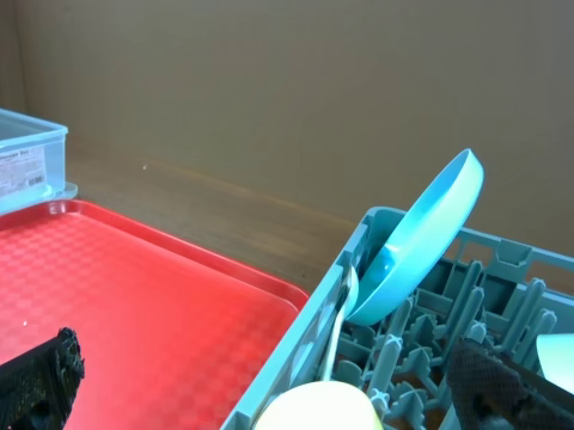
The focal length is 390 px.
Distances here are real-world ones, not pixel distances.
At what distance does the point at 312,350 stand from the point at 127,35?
691 millimetres

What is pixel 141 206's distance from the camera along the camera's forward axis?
58.4cm

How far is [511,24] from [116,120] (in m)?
0.703

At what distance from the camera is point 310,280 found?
1.547 feet

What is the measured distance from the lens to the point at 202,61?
2.179 ft

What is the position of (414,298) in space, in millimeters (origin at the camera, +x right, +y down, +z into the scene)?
(139, 91, 433)

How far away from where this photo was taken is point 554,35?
464 mm

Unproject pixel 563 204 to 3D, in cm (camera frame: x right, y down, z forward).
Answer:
(35.7, -1.3, 51.9)

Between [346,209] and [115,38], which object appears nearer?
[346,209]

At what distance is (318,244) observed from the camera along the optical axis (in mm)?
555

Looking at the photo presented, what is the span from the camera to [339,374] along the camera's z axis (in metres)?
0.318

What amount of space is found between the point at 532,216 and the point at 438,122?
0.586ft

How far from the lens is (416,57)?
0.530 m

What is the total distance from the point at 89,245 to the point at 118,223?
0.056 m

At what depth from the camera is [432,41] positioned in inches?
20.30

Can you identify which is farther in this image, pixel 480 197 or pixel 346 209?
pixel 346 209

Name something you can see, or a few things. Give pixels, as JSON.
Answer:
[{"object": "white spoon", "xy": [340, 323]}]

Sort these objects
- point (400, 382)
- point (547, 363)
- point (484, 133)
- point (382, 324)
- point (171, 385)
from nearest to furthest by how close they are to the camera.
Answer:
point (547, 363), point (171, 385), point (400, 382), point (382, 324), point (484, 133)
